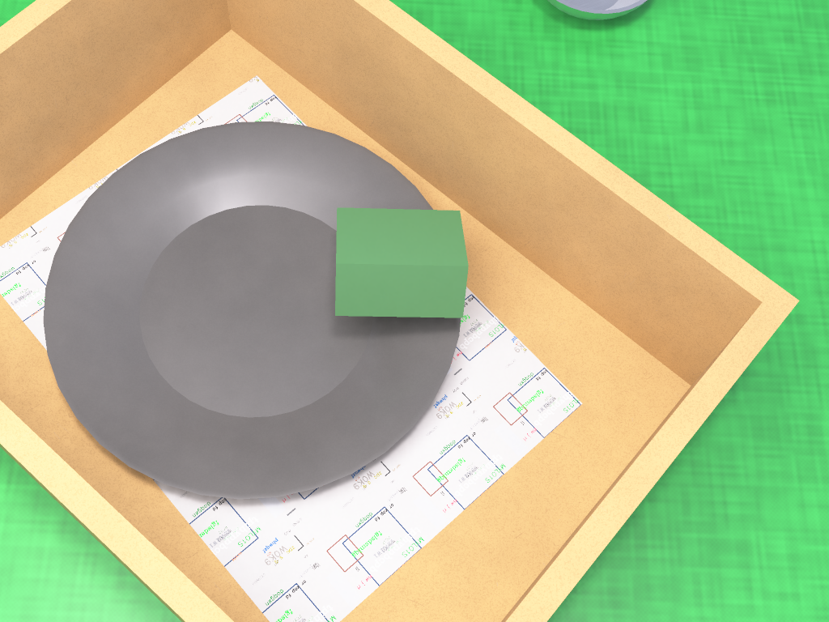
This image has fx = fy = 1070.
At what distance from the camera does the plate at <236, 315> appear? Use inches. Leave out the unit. 24.5
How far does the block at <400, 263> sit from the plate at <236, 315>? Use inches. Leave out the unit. 4.6
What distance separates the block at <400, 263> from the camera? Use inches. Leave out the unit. 22.1
